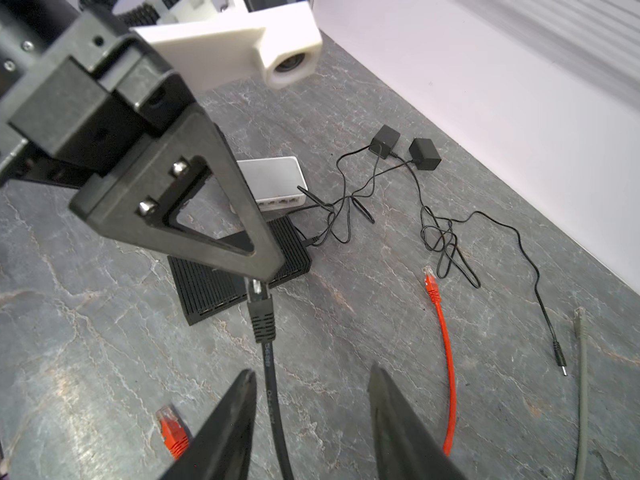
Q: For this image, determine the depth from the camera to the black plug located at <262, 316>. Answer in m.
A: Its depth is about 0.143 m.
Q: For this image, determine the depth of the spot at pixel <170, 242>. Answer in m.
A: Its depth is about 0.121 m.
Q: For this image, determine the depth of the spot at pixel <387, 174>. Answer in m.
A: Its depth is about 0.450 m.
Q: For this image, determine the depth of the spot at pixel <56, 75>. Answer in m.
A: Its depth is about 0.081 m.
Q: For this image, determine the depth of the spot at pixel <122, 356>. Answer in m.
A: Its depth is about 0.247 m.
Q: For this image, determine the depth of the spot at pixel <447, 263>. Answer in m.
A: Its depth is about 0.384 m.
